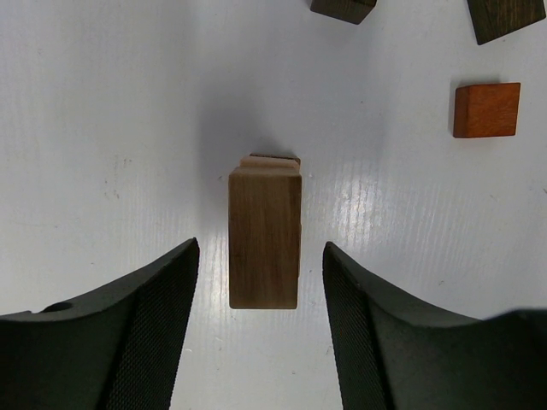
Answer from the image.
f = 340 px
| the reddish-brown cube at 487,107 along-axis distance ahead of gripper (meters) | 0.084 |
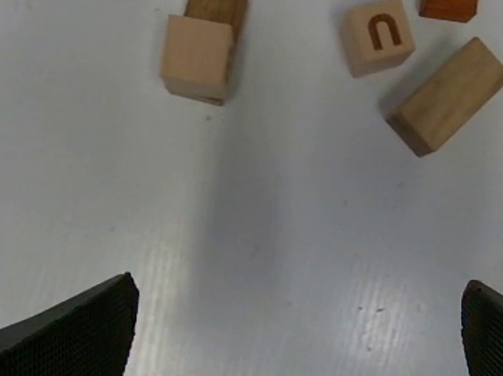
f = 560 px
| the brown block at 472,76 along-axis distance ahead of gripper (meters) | 0.167 |
